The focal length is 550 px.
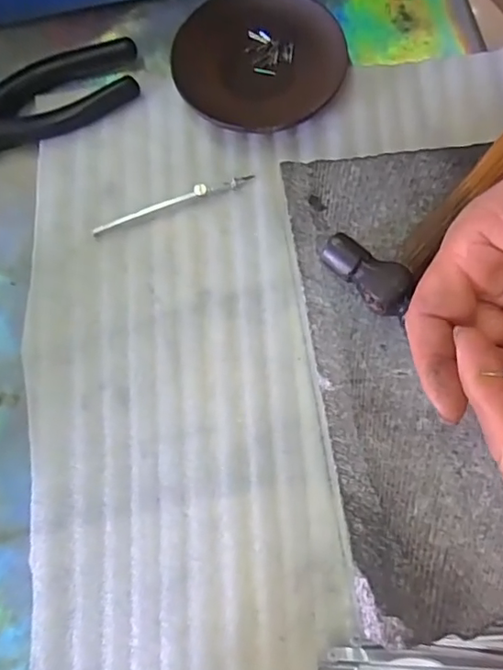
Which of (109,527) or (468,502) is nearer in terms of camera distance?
(468,502)

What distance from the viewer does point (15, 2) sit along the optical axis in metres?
0.405

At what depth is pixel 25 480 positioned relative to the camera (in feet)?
1.077

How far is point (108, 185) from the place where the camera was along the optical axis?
0.376m

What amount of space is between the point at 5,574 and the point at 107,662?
76 millimetres

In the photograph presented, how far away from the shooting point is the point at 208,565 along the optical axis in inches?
11.61

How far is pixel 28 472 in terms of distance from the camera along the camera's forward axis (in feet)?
1.083

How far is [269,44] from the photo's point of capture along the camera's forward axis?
397 mm

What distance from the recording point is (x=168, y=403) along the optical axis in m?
0.330

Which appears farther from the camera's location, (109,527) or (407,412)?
(109,527)

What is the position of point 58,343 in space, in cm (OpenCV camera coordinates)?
(-11.7, 0.7, 34.9)

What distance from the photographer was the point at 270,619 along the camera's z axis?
0.928 ft

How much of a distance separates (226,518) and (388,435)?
0.348 feet

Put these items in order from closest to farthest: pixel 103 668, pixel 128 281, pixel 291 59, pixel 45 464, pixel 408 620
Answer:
pixel 408 620
pixel 103 668
pixel 45 464
pixel 128 281
pixel 291 59

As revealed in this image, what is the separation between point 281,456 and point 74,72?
0.982 ft

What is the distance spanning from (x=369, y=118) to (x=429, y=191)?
10.3cm

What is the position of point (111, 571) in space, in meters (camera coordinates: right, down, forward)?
(-0.076, 0.132, 0.306)

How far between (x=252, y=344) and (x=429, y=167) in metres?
0.143

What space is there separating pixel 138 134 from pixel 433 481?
297 mm

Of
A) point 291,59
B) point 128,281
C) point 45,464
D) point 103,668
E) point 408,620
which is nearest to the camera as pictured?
point 408,620

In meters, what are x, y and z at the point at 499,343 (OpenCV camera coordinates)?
(0.100, 0.004, 0.211)

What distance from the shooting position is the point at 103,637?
0.973 feet
